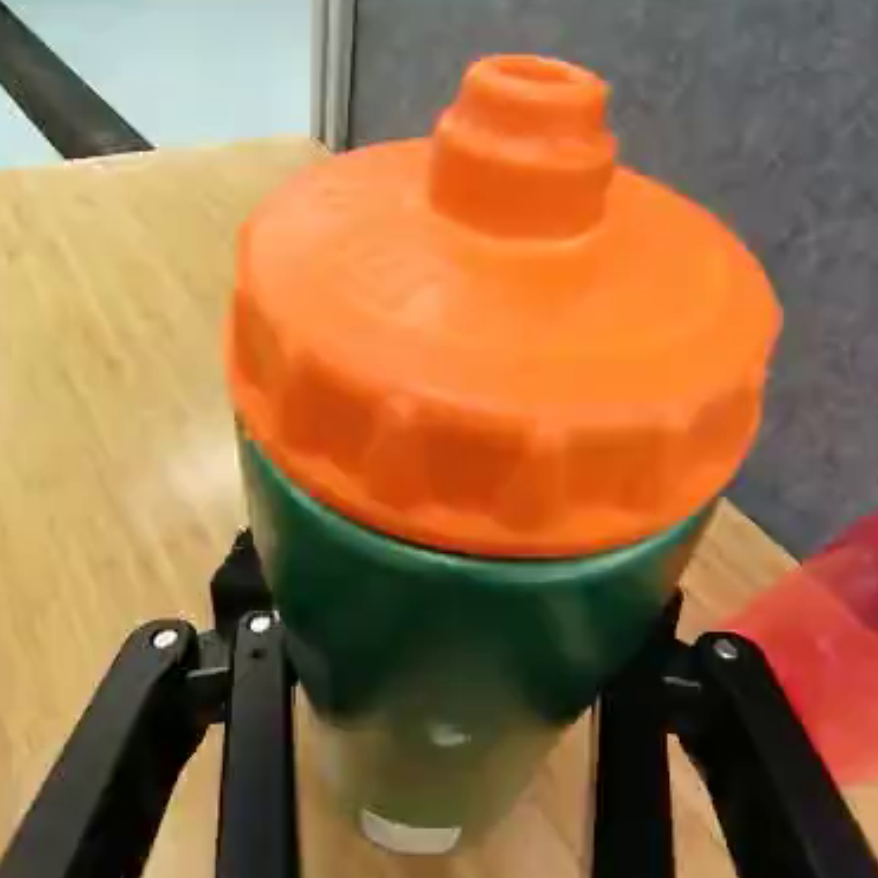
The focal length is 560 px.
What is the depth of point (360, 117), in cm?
54.0
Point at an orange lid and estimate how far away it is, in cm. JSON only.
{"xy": [410, 318], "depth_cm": 5.5}
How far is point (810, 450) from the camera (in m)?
0.314
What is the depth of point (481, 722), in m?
0.083
